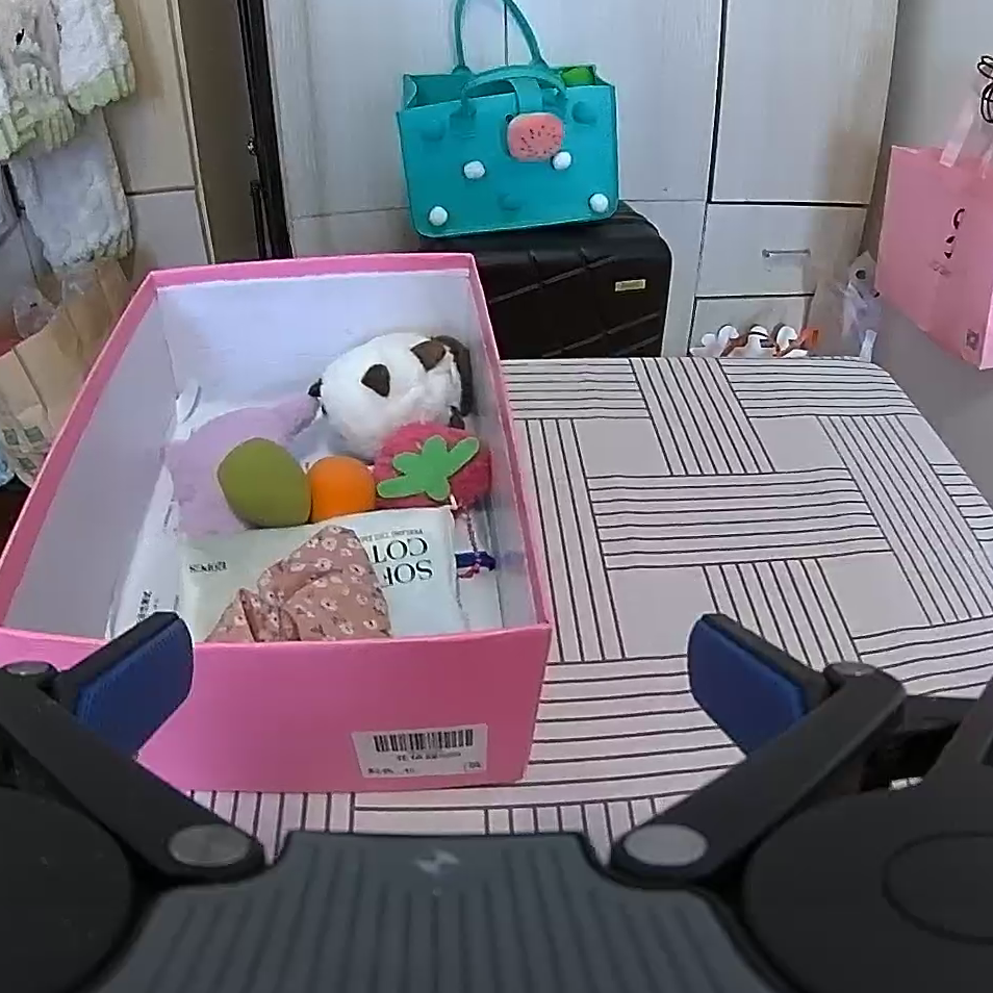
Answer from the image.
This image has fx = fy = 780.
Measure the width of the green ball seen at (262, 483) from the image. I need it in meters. 0.042 m
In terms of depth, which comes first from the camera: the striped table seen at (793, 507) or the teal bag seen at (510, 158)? The striped table
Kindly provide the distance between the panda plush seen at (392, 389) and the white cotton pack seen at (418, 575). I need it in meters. 0.119 m
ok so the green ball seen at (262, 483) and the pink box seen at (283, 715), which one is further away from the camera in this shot The green ball
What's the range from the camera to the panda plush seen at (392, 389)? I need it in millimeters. 429 mm
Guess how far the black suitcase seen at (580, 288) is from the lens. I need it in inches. 41.5 in
